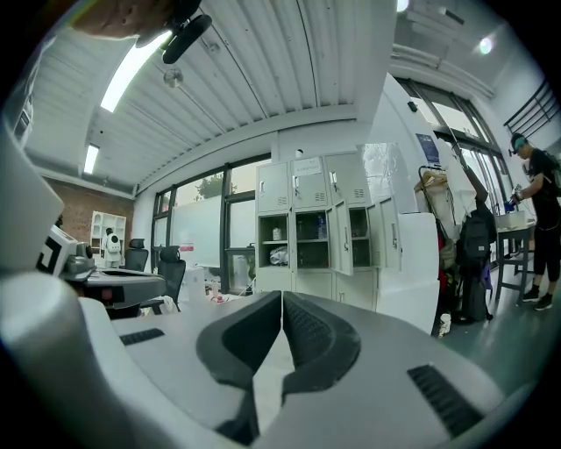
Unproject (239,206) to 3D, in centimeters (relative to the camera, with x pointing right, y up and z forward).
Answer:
(-67.5, 28.9, 202.8)

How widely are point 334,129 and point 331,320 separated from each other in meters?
2.06

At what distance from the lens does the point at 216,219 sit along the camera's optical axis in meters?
2.15

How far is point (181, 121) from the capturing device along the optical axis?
4.589ft

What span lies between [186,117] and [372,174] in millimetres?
2471

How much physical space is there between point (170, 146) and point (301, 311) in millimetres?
3146

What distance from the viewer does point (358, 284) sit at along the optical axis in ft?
2.64

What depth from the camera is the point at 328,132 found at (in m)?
1.50

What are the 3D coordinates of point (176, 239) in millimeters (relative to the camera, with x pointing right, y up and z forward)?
(-2321, -330, 2447)

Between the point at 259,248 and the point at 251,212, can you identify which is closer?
the point at 259,248

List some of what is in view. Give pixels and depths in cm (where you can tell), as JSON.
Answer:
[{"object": "person", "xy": [541, 219]}, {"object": "open door", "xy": [337, 238], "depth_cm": 78.0}]

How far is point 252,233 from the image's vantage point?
1895 mm

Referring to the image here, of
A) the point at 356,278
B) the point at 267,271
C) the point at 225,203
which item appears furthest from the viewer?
the point at 225,203

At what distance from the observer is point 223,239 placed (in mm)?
1949

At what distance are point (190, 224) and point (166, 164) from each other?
1.60 m

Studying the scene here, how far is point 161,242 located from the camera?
2.57 metres

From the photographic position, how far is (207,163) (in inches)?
86.53

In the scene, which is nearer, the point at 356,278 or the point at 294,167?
the point at 356,278
